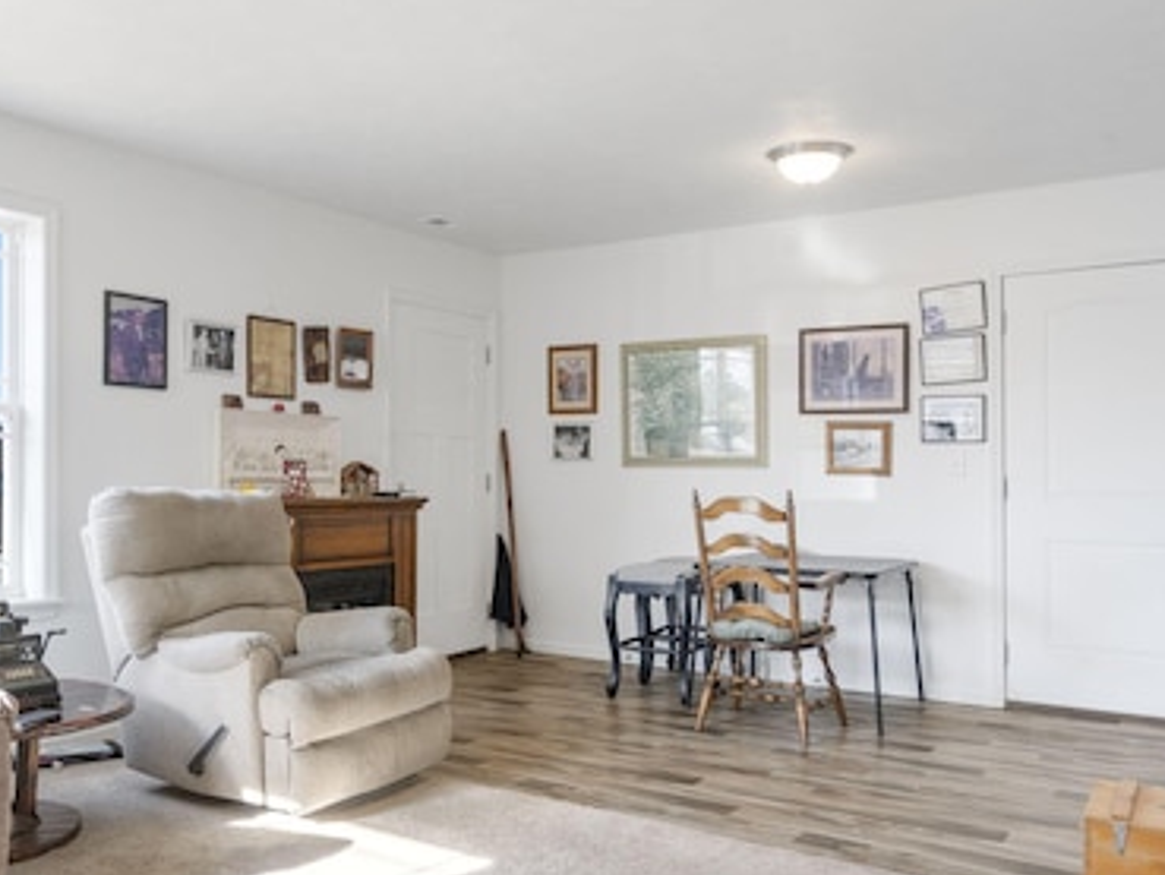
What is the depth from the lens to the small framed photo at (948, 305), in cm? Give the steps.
Edges: (918, 307), (987, 307)
Actual size parallel to the image plane ≈ 33.7 cm
Size in the image = 987 - 918 = 69 px
Focal length ≈ 1090 px
Distance from the camera = focal length · actual size / size in the image = 1090 · 33.7 / 69 = 532.4 cm
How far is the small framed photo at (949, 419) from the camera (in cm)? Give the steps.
Edges: (918, 418), (986, 418)
Actual size parallel to the image plane ≈ 32.9 cm
Size in the image = 986 - 918 = 68 px
Distance from the camera = focal length · actual size / size in the image = 1090 · 32.9 / 68 = 527.4 cm
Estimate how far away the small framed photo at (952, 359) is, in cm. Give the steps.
Edges: (918, 359), (987, 359)
Actual size parallel to the image plane ≈ 33.5 cm
Size in the image = 987 - 918 = 69 px
Distance from the camera = focal length · actual size / size in the image = 1090 · 33.5 / 69 = 529.2 cm
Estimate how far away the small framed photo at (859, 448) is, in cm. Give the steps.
Edges: (824, 448), (892, 448)
Actual size parallel to the image plane ≈ 34.4 cm
Size in the image = 892 - 824 = 68 px
Distance from the camera = focal length · actual size / size in the image = 1090 · 34.4 / 68 = 551.4 cm
